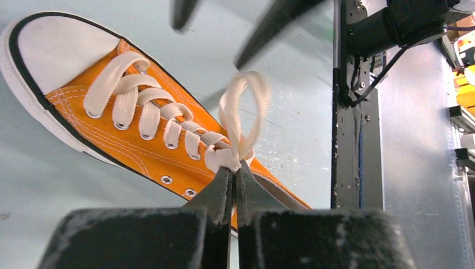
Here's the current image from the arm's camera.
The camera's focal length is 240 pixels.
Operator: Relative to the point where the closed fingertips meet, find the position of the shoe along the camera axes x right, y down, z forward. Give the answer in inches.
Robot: (-3.0, -1.5, -0.3)
